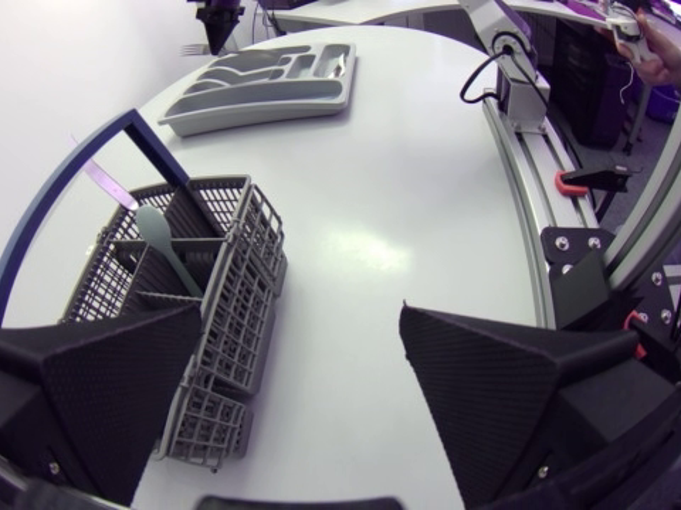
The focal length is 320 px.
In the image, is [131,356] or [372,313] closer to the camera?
[131,356]

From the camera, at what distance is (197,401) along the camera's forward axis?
169 mm

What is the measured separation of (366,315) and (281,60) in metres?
0.569

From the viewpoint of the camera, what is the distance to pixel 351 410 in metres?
0.245

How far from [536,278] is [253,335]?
257mm

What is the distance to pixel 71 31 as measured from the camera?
0.453 metres

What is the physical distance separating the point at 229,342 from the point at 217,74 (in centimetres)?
65.1

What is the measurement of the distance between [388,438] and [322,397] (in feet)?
0.216

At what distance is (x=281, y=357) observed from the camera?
0.280m

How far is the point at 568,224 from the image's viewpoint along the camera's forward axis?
0.260 m

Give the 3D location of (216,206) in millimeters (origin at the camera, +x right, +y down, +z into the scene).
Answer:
(-115, -45, 282)

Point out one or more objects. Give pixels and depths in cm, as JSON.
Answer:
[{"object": "basket", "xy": [210, 288], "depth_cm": 18.8}, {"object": "green utensil", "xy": [155, 233], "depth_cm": 21.2}]

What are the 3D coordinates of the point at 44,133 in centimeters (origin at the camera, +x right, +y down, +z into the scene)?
(-68.4, -27.5, 47.2)

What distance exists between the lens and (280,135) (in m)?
0.480

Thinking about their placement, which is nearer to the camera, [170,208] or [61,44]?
[170,208]

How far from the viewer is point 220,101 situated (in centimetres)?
54.2

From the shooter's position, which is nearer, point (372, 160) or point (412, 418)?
point (412, 418)

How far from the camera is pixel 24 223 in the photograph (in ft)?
0.355
